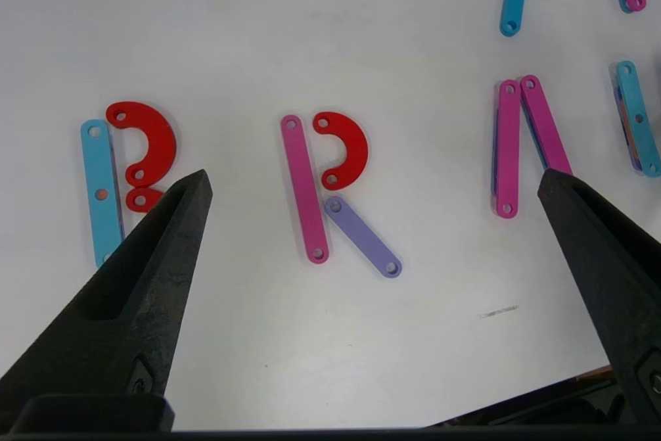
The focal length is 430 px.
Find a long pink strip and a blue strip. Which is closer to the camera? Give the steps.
Long pink strip: pixel (506, 144), depth ≈ 38.7 cm
Blue strip: pixel (101, 180), depth ≈ 33.0 cm
Compare the depths: 33.0 < 38.7
Answer: blue strip
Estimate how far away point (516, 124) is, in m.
0.392
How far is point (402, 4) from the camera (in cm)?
40.3
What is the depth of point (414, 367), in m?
0.359
